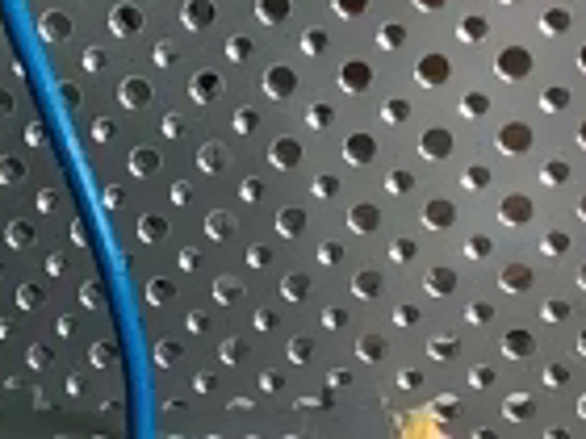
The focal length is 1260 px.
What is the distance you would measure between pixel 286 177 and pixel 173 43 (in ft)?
0.16

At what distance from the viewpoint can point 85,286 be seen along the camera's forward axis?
1.210ft

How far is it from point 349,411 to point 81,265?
0.25 metres

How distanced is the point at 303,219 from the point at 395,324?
40mm

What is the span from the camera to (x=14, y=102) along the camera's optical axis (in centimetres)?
35.0

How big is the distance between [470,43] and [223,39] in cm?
6.4

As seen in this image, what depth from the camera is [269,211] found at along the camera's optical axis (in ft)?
1.16

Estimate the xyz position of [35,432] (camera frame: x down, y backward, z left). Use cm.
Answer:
(2.1, -11.9, 2.5)

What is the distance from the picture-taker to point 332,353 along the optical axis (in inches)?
14.49

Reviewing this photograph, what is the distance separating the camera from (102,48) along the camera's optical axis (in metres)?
0.34

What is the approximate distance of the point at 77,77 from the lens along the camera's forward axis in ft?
1.14

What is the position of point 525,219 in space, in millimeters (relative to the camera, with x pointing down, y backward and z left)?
(0, -351, -63)

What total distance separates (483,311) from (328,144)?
66 millimetres

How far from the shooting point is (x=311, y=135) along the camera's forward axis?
1.136 ft

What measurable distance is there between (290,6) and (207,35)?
0.077ft

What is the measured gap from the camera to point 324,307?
0.36 meters

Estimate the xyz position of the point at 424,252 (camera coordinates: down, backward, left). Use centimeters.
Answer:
(0.9, -35.5, -3.6)

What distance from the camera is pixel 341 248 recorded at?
360 mm
